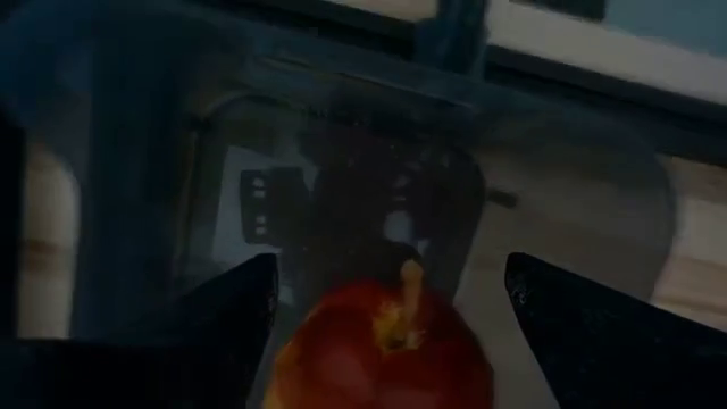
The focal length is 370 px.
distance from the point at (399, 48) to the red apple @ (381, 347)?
3.8 in
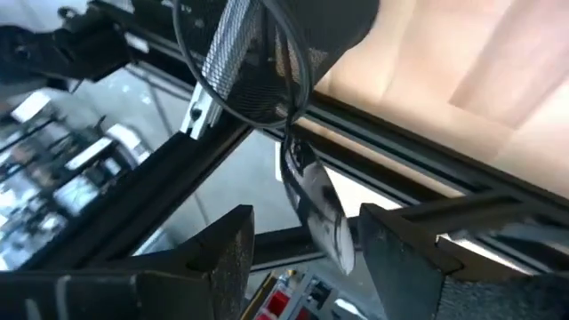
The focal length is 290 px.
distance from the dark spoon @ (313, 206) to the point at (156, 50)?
12.5 in
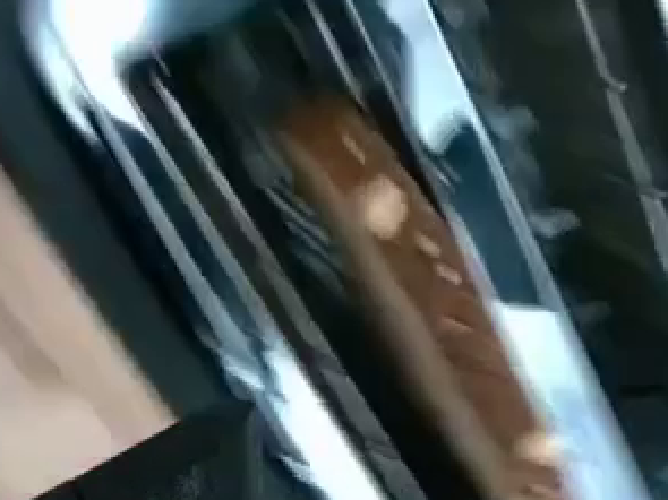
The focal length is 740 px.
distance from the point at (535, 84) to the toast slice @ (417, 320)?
1.9 in
